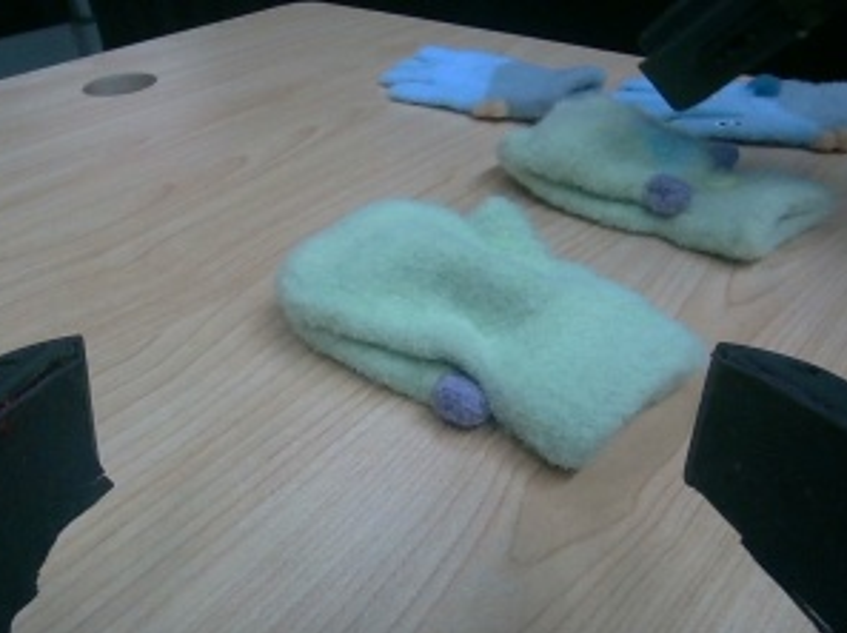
Checking the blue fleece glove at pixel <483, 84> against the green mitten at pixel <429, 292>, the farther from the camera turns out to be the blue fleece glove.
Judging from the image, the green mitten at pixel <429, 292> is about 10.5cm long.
